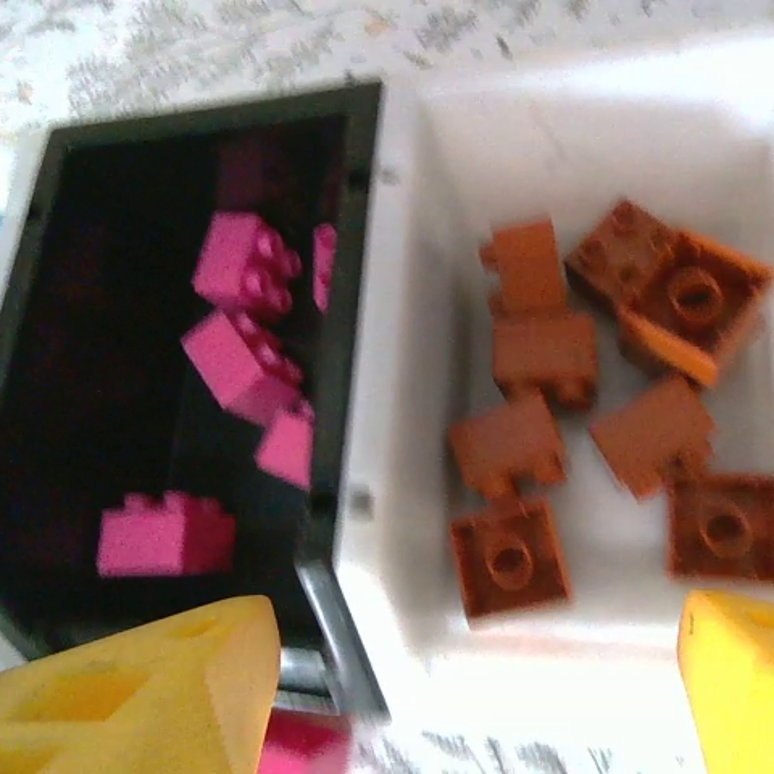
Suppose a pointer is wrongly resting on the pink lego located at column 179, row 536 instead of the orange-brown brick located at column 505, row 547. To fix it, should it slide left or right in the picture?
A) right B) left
A
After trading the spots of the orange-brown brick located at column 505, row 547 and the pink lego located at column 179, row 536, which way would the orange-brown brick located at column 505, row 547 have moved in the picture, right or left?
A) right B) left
B
